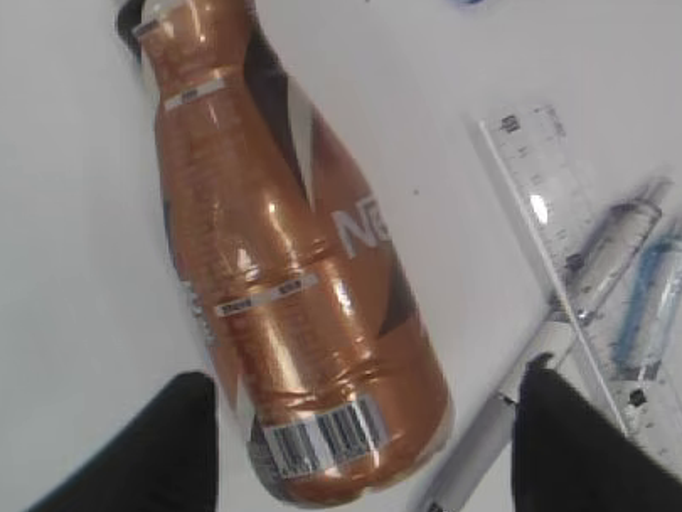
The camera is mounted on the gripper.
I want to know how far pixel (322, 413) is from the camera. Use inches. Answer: around 7.9 inches
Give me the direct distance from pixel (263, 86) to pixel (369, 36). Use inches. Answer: around 2.7 inches
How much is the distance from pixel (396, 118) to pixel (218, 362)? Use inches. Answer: around 3.9 inches
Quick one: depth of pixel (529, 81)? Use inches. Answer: around 10.8 inches
